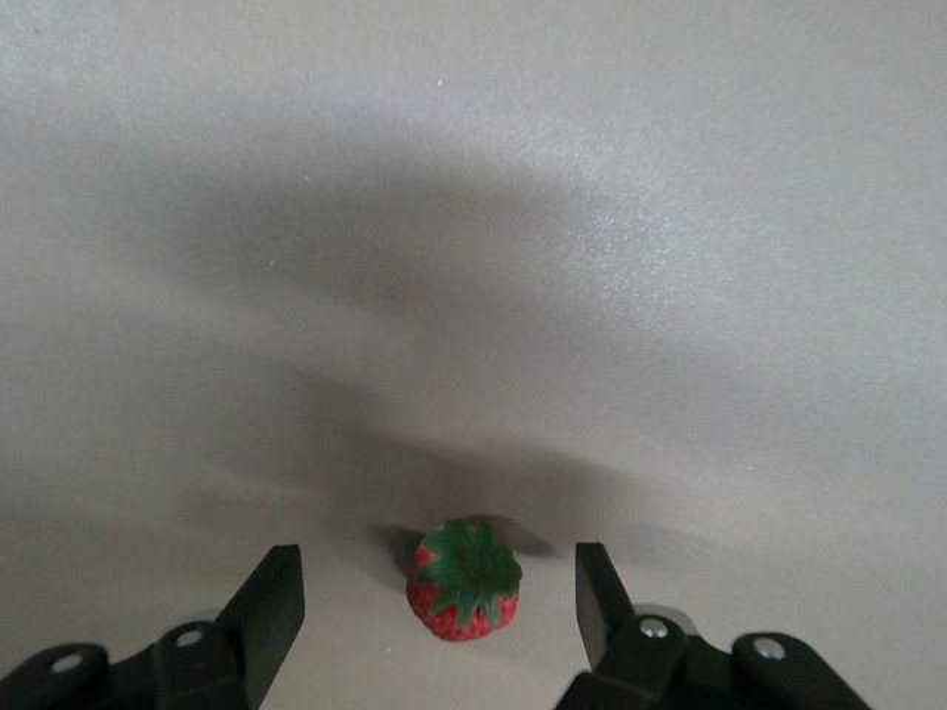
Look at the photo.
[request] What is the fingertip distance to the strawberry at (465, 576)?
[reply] About 0.8 centimeters from the strawberry at (465, 576).
